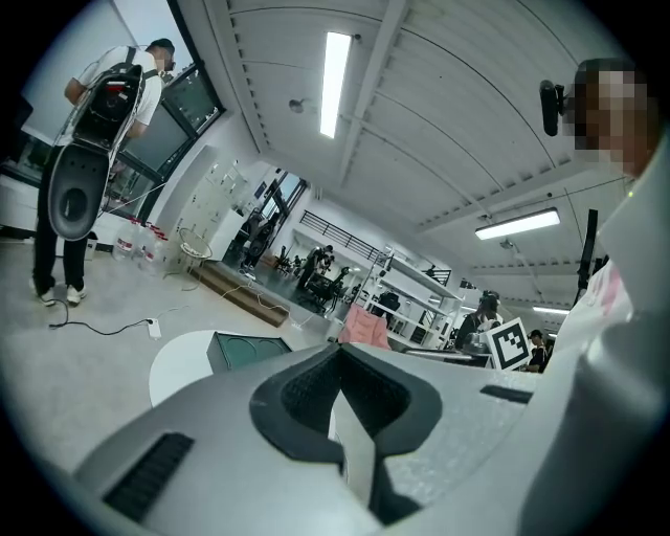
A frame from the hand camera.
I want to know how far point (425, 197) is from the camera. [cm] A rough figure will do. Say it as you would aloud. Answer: two hundred thirty-five centimetres
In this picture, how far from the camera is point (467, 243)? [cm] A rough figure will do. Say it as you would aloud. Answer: two hundred seventy-four centimetres
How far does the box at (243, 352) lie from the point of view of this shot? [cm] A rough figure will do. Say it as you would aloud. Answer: thirty-six centimetres
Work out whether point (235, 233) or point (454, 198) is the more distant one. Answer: point (235, 233)
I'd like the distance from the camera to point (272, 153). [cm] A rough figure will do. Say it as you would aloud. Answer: two hundred ninety-eight centimetres
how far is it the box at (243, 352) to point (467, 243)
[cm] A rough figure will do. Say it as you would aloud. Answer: three hundred eighty-nine centimetres
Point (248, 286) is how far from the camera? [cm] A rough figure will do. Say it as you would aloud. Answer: two hundred sixty-six centimetres
